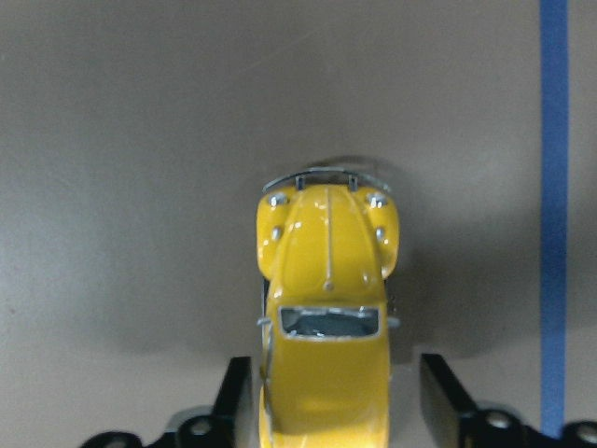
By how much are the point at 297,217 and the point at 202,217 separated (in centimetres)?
4.5

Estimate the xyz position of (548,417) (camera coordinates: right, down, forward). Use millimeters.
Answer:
(104, 82, 182)

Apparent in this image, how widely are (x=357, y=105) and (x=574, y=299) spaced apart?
0.382ft

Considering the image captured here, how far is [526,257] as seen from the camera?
170 millimetres

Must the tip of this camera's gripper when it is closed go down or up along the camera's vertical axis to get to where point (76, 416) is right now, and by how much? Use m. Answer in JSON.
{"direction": "down", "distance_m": 0.023}

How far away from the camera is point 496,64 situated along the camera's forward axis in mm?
158

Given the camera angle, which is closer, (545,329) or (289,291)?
(289,291)

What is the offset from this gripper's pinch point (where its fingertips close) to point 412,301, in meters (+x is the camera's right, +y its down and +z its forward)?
(0.032, -0.027, 0.012)

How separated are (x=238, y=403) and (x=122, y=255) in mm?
80

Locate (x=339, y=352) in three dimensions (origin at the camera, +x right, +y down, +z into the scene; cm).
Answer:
(1.1, 3.9, 13.2)

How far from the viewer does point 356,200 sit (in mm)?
141

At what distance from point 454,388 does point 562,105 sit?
11.1 cm

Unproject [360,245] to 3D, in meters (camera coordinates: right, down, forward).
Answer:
(0.018, 0.007, 0.136)

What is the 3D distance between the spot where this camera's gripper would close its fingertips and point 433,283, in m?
0.05

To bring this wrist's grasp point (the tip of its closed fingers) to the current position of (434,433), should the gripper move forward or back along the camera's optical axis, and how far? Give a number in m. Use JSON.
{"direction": "back", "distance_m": 0.024}

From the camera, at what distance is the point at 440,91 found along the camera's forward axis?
0.16m

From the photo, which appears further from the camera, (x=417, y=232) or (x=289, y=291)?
(x=417, y=232)

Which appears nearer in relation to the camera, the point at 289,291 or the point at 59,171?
the point at 289,291

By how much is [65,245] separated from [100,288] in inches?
0.85

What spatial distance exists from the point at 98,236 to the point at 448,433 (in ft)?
0.46

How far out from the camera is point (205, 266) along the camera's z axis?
17.0cm

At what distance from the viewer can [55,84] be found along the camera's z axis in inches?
6.23

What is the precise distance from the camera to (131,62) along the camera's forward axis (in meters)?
0.16

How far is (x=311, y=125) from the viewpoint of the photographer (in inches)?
6.35

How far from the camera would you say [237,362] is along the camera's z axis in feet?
0.47
